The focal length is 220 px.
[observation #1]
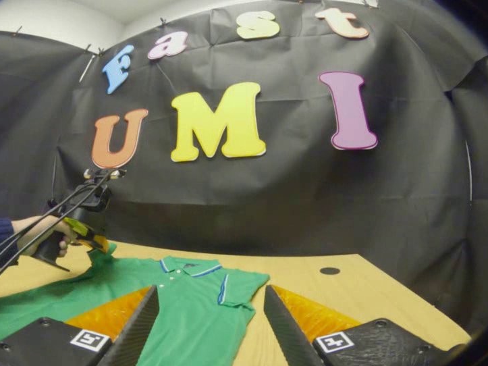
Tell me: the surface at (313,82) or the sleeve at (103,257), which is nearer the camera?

the sleeve at (103,257)

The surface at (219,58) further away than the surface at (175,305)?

yes

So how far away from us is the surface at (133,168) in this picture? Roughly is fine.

~30 inches

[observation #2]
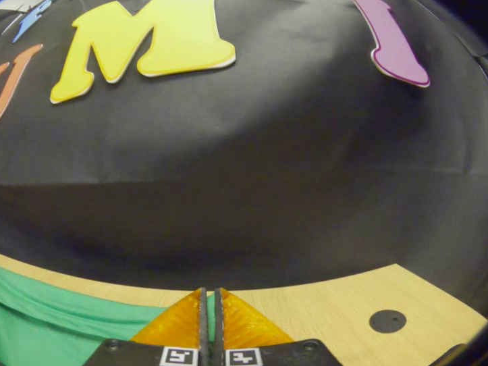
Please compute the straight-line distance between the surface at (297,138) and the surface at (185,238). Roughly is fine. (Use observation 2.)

~8 inches

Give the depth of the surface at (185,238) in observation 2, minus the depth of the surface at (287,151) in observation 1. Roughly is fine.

-15 inches

